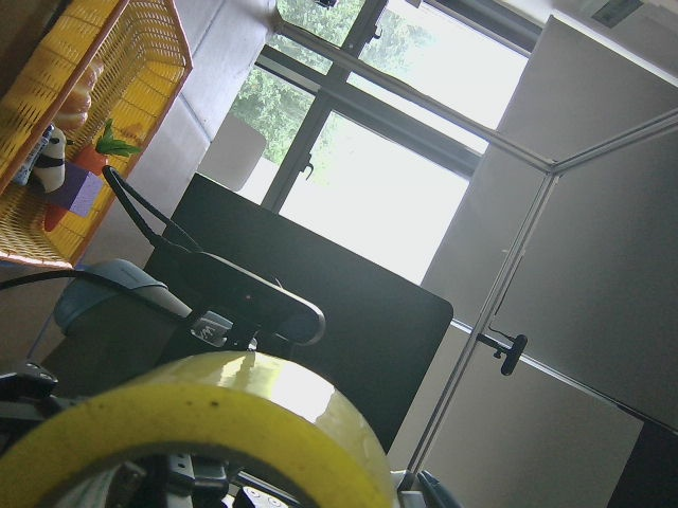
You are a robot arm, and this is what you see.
[request] Measure the surface at column 371, row 460 to the surface at column 13, row 171, straight line. [centimetres]
[reply] 54.7
[request] What's the range from the camera to the surface at column 180, row 400? [centimetres]
[reply] 11.3
[request] In this picture, how far from the camera is the surface at column 113, row 122? [centimetres]
[reply] 78.6
